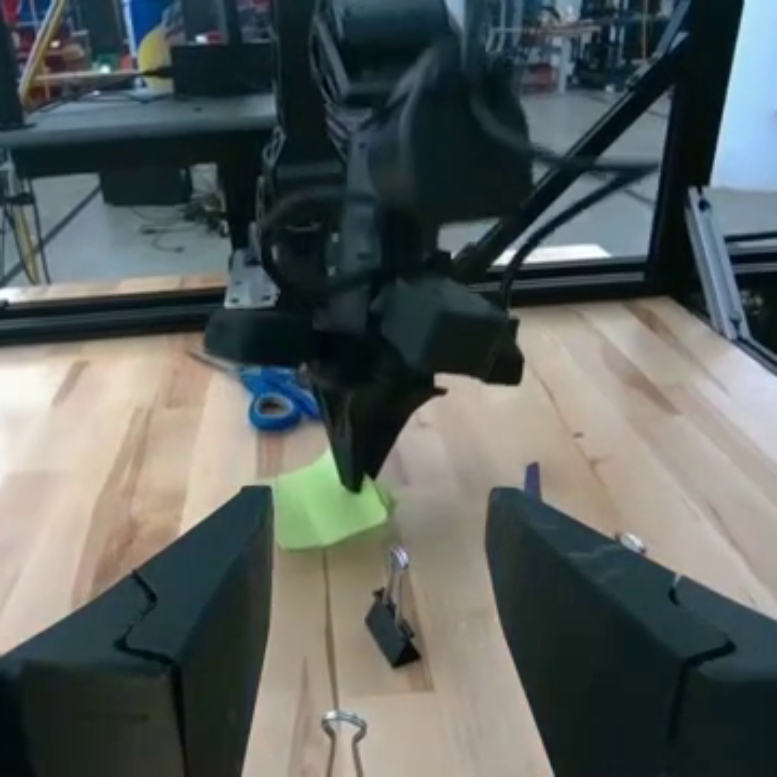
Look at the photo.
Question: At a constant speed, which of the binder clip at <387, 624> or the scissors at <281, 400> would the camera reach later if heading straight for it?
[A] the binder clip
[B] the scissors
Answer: B

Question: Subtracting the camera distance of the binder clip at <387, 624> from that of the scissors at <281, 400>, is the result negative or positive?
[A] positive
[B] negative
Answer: A

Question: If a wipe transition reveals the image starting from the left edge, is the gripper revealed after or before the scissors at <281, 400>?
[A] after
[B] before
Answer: A

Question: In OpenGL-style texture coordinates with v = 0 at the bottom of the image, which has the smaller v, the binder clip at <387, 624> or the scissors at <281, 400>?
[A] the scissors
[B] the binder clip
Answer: B

